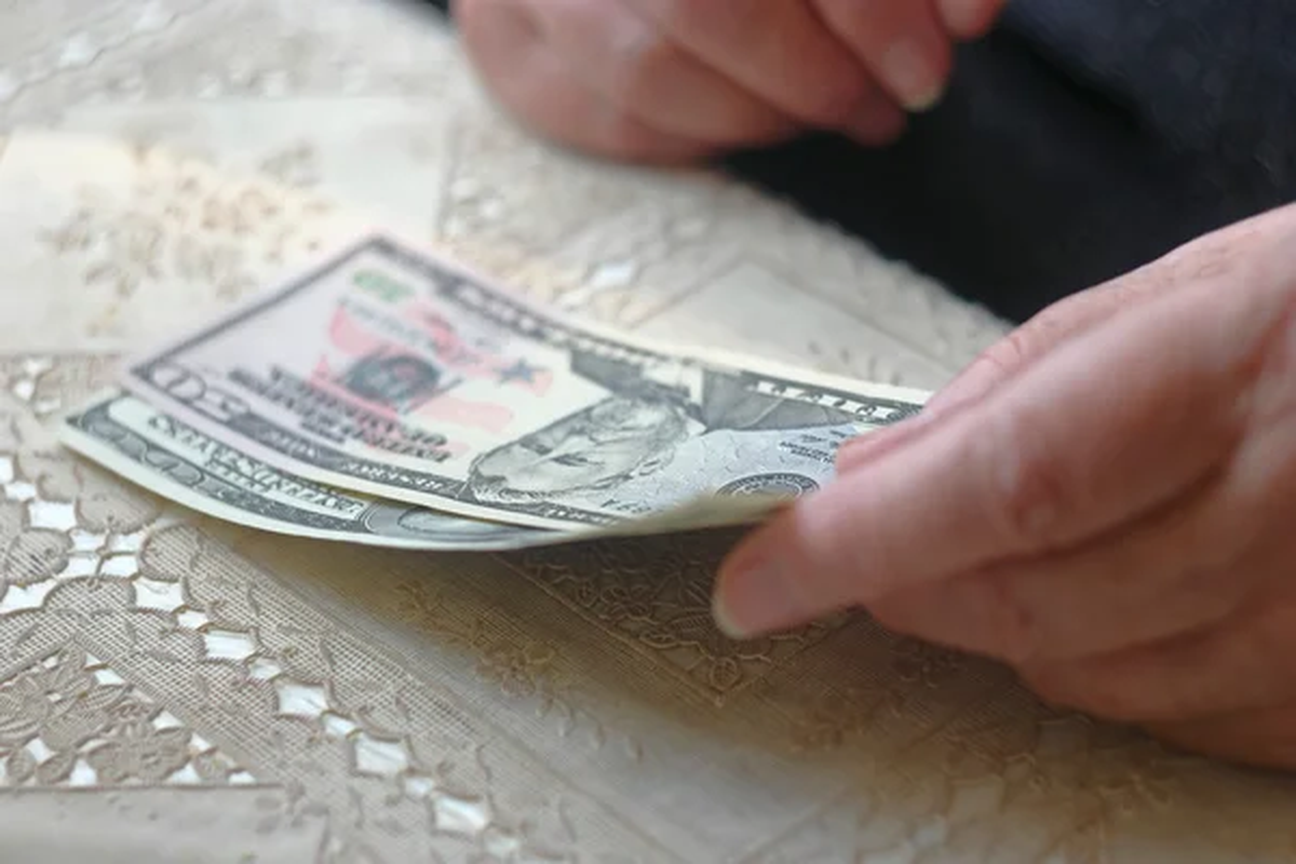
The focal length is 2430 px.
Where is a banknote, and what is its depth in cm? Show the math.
Position in the image: (497, 402)
Endpoints: (128, 363), (919, 409)
Span in the image = √((919 − 128)² + (409 − 363)²) = 792 px
Real span ≈ 12.0 cm
Depth = focal length × real span ÷ span in the image = 2430 × 12.0 ÷ 792 = 36.8 cm
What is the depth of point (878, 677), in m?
0.32
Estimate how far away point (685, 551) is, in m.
0.34
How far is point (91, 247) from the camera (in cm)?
41.3
